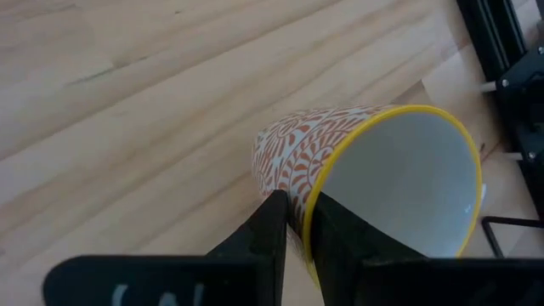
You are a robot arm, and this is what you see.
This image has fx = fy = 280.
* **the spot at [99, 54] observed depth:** 18.7 centimetres
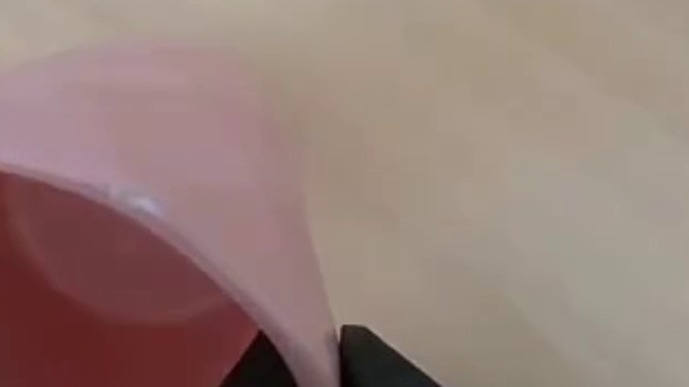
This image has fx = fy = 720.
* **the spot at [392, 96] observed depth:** 21.5 centimetres
